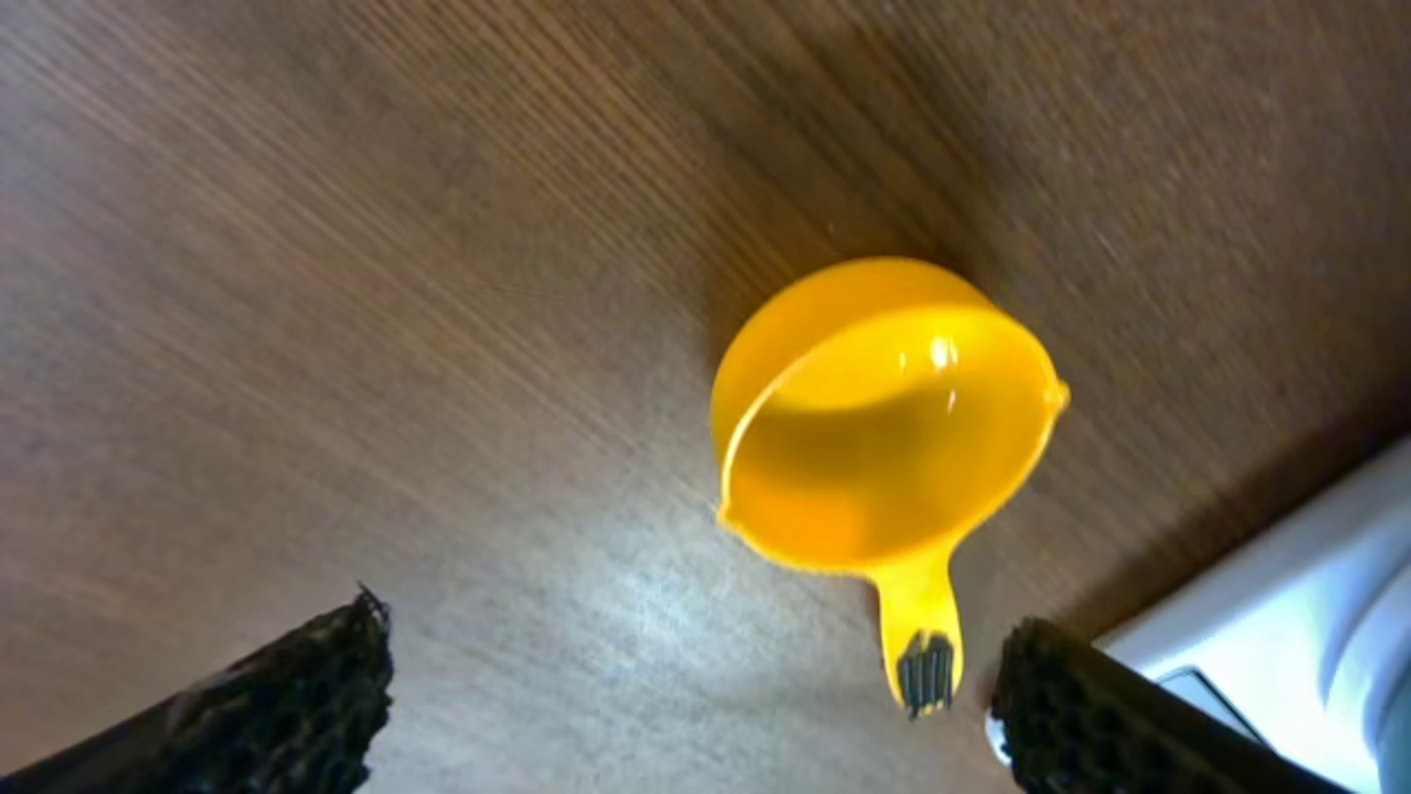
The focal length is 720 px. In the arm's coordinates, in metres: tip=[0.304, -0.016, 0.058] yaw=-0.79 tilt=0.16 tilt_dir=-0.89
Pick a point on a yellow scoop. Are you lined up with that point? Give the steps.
Yellow scoop: at (889, 395)
Going straight down, the gripper lands at: (653, 404)
Offset right in the image ≈ 0.051 m
Offset up in the image ≈ 0.003 m
Image right, in the arm's axes = (cos(yaw), sin(yaw)) = (cos(-0.79), sin(-0.79)) = (0.704, -0.710)
Image up, in the arm's axes = (-sin(yaw), cos(yaw)) = (0.710, 0.704)
Move = offset right × image right + offset up × image up = 0.051 × (0.704, -0.710) + 0.003 × (0.710, 0.704) = (0.038, -0.034) m
Target = tip + move = (0.304, -0.016) + (0.038, -0.034) = (0.342, -0.050) m
Distance to move = √(0.038² + (-0.034)²) = 0.051 m
Lined up (within 0.02 m)? 0.051 ≥ 0.02, so no
